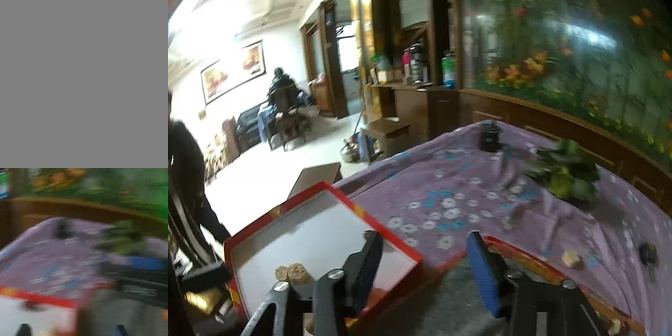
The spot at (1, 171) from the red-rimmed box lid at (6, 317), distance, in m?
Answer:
about 1.44 m
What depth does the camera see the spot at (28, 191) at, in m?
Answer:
about 1.44 m
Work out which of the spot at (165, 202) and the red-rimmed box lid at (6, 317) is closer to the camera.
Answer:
the red-rimmed box lid at (6, 317)
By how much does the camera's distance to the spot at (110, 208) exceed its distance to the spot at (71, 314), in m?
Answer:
about 1.09 m
